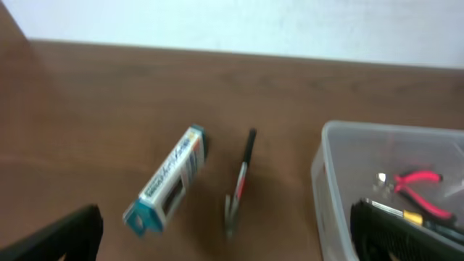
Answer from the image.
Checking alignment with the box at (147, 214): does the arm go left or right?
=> Left
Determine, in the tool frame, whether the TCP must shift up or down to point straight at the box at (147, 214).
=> Down
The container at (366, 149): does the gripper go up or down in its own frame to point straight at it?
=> Down
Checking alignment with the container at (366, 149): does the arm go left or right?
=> Right
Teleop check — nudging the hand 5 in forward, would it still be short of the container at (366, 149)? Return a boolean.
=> True
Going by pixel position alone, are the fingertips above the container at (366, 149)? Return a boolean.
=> False
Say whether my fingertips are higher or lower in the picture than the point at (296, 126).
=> Lower
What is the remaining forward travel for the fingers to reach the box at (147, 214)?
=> 12.7 cm
